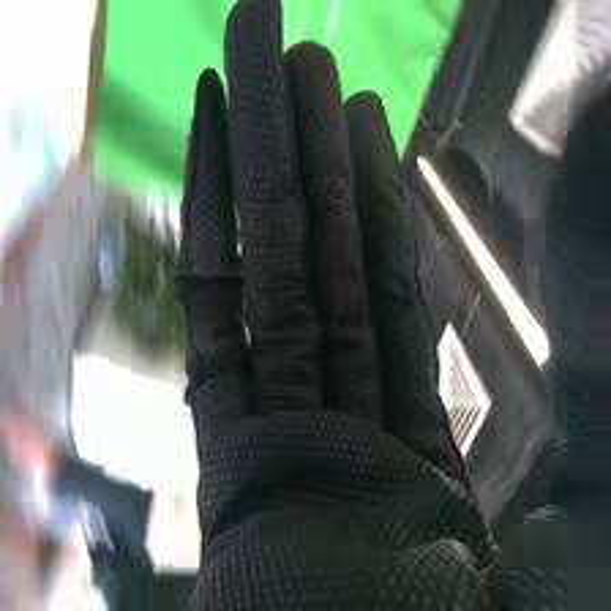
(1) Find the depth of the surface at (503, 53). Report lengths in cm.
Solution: Approximately 162.8 centimetres.
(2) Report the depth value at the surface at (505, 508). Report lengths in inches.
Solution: Around 57.4 inches.
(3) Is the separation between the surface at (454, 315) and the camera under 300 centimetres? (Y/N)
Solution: Y
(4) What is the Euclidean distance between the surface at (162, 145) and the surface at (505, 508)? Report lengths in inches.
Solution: Around 68.8 inches.
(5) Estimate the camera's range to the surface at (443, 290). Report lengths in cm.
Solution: The camera is 185.8 centimetres from the surface at (443, 290).
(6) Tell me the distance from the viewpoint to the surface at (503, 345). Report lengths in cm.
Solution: Looks like 153.1 centimetres.
